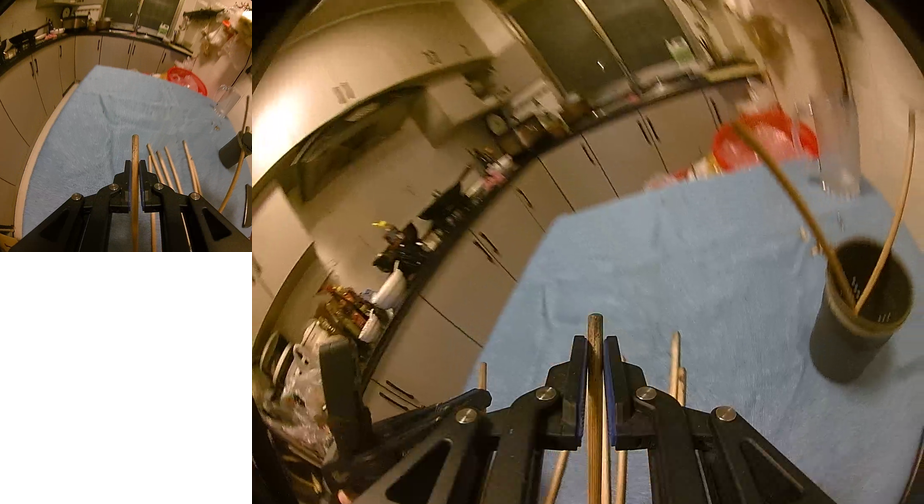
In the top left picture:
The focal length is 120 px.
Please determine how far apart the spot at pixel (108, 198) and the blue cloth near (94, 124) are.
21.2 cm
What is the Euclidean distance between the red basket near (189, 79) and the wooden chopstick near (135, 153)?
80.4 cm
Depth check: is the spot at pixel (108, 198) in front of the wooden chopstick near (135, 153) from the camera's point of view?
yes
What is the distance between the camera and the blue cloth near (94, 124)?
26.4 cm
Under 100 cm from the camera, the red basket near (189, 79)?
yes
